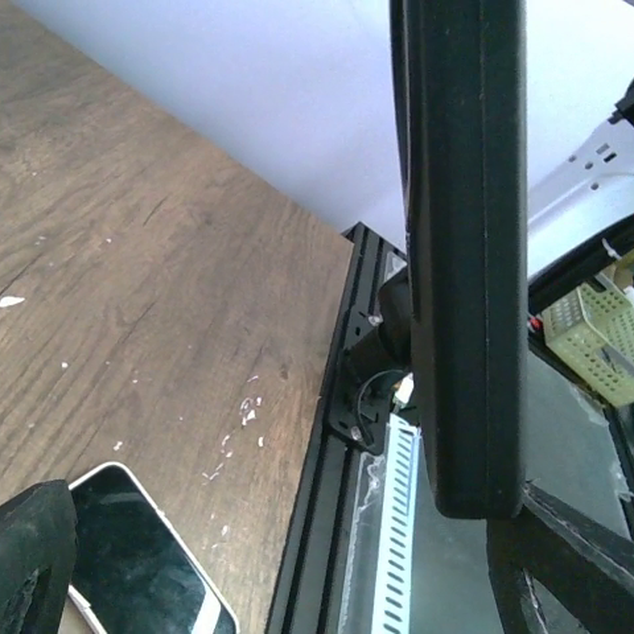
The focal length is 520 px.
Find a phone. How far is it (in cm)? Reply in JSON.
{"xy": [138, 580], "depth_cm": 33.6}
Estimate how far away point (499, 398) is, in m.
0.073
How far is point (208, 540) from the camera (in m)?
0.387
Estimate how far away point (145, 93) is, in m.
0.766
